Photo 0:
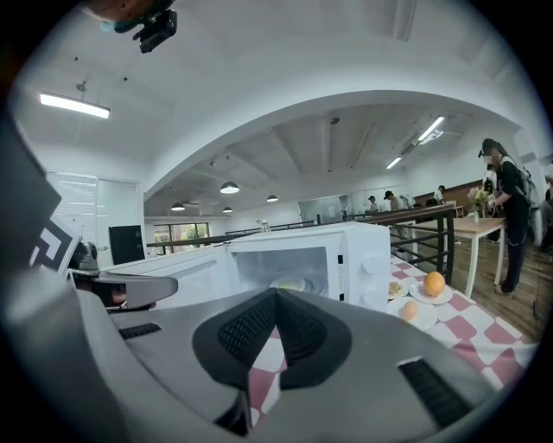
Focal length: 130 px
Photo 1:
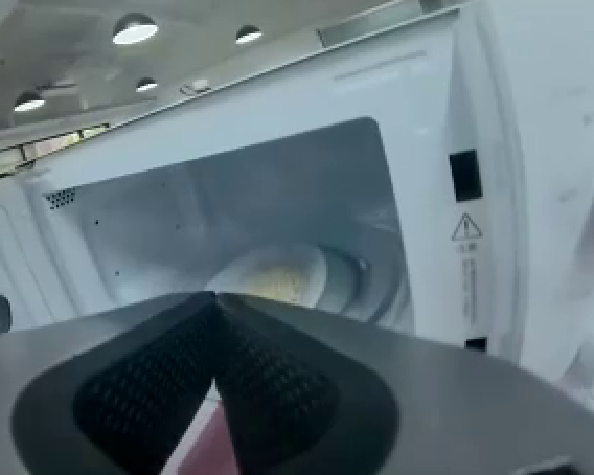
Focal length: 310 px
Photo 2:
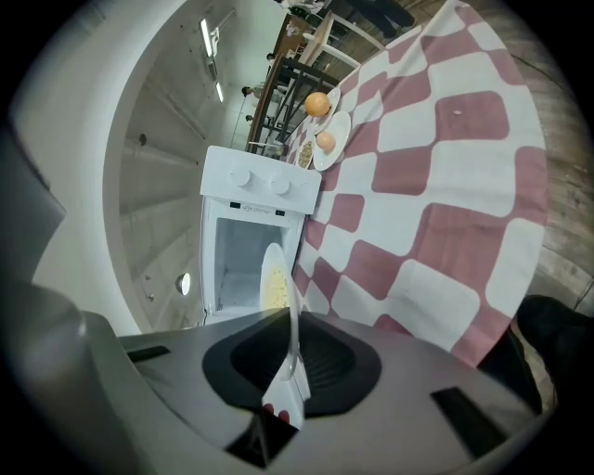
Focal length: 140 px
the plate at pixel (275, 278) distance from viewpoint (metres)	0.15
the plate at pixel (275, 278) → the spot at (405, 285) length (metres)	0.14
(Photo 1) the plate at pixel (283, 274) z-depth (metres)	0.33
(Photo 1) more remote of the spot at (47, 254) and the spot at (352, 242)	spot at (352, 242)
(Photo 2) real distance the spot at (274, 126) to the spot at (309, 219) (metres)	2.45
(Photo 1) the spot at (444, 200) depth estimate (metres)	0.14
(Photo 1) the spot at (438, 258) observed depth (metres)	0.15
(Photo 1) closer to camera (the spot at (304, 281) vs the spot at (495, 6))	spot at (495, 6)
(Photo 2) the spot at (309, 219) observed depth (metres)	0.36
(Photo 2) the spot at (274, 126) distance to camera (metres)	1.96
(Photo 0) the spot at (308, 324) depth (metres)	0.06
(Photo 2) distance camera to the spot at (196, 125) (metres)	2.91
